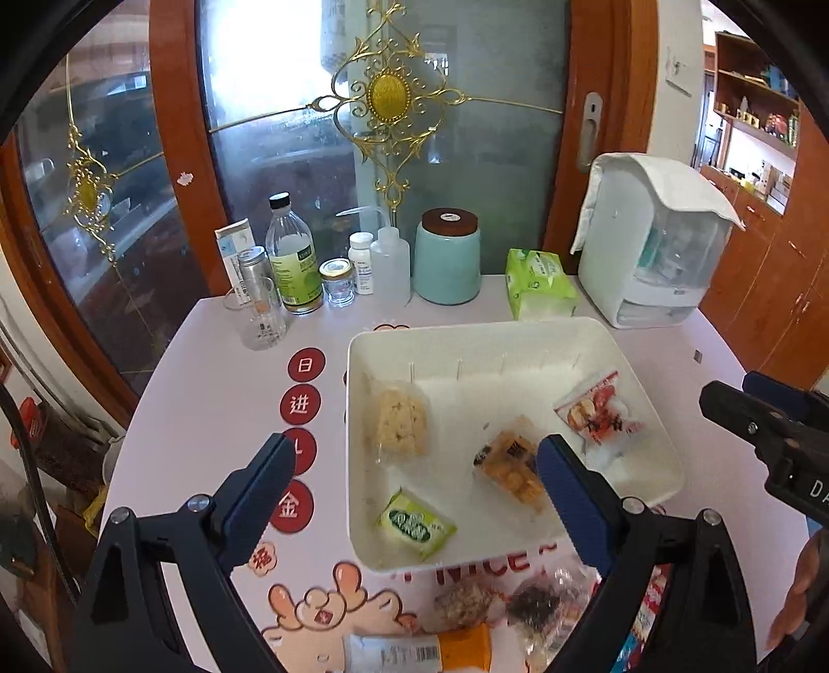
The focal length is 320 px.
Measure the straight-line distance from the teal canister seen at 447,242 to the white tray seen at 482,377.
20.0 centimetres

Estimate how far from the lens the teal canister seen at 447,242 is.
44.3 centimetres

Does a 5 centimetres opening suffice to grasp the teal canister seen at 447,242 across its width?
No

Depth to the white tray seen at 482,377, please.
41.2 centimetres

